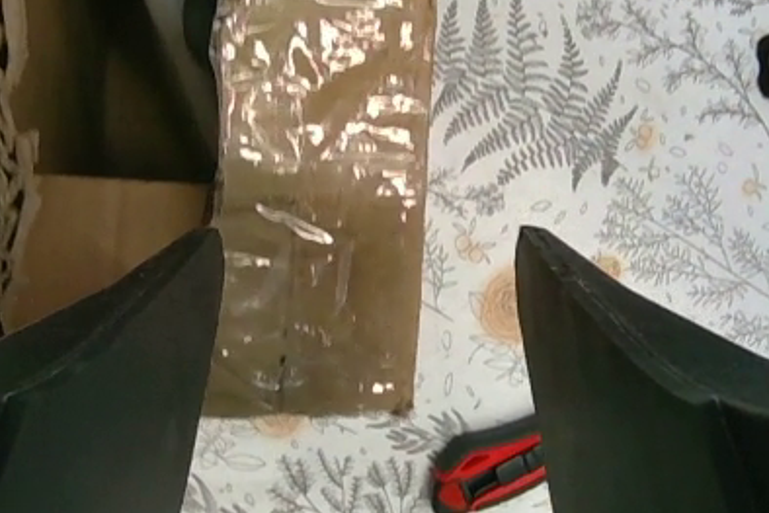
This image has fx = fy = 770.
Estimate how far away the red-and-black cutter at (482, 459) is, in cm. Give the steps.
True size ≈ 3.9 cm
Endpoints: (475, 432), (495, 504)
Size in the image = √((495 − 475)² + (504 − 432)²) = 75 px
Distance from the camera = focal length × true size ÷ size in the image = 770 × 3.9 ÷ 75 = 40.0 cm
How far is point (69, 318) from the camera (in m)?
0.097
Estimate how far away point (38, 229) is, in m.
0.176
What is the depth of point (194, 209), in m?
0.187
